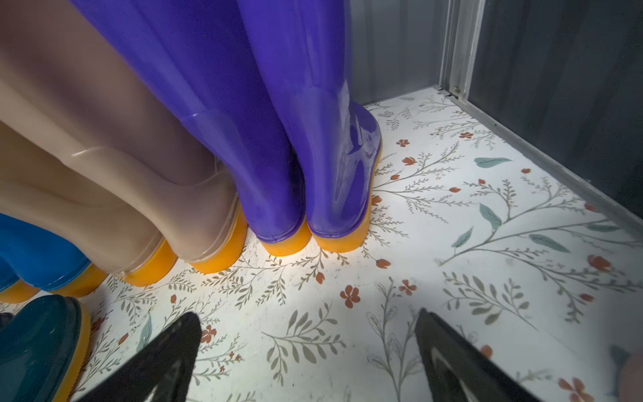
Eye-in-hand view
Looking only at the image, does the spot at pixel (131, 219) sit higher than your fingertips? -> Yes.
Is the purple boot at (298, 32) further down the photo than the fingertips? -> No.
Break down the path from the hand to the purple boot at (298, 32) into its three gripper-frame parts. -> Shift 0.7 centimeters to the left, 10.3 centimeters up and 5.2 centimeters forward.
